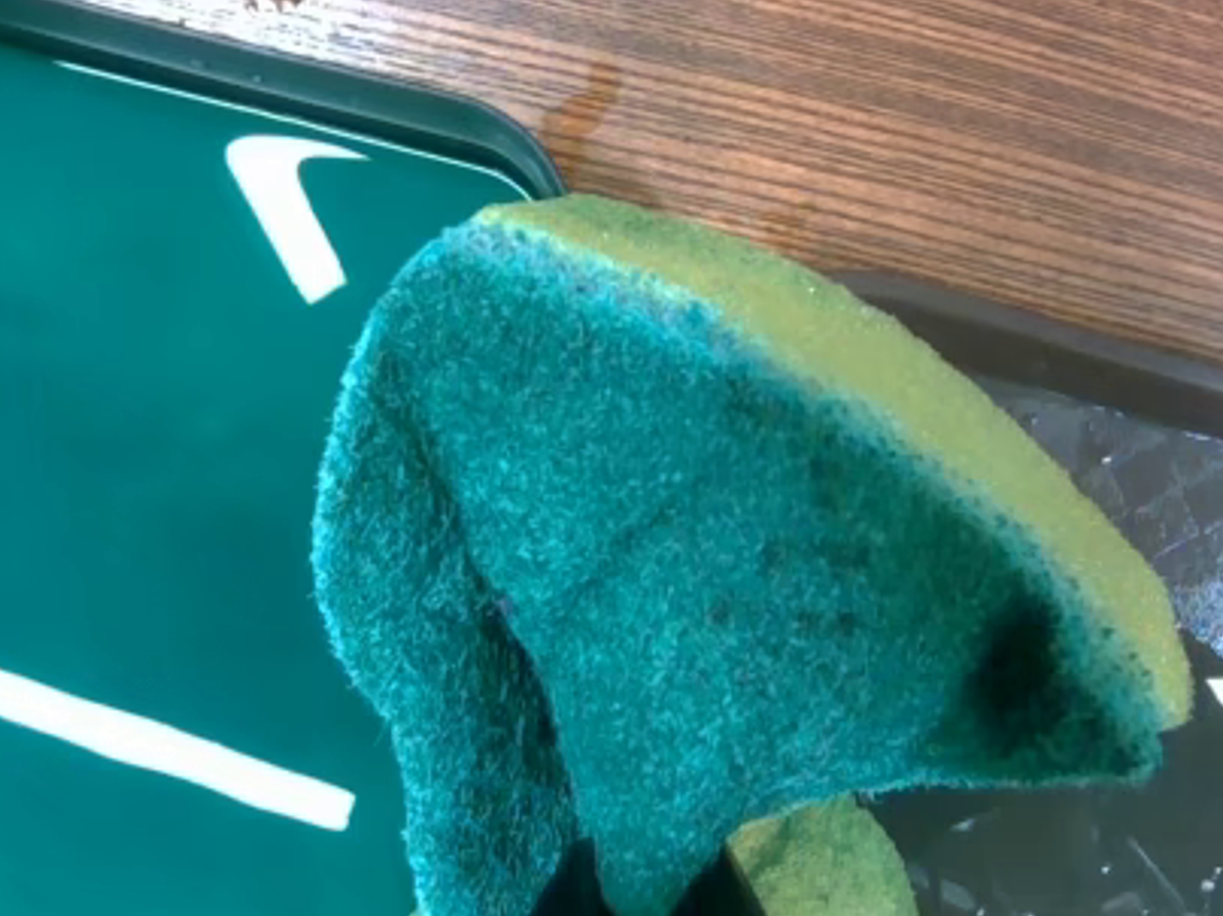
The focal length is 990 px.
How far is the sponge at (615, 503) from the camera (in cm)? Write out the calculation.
Physical size ≈ 5.3 cm
Endpoints: (493, 207), (747, 821)
Size in the image = √((747 − 493)² + (821 − 207)²) = 664 px
Depth = focal length × physical size / size in the image = 990 × 5.3 / 664 = 7.9 cm
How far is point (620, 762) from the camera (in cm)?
8.1
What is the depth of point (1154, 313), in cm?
21.3
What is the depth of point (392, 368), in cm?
7.9
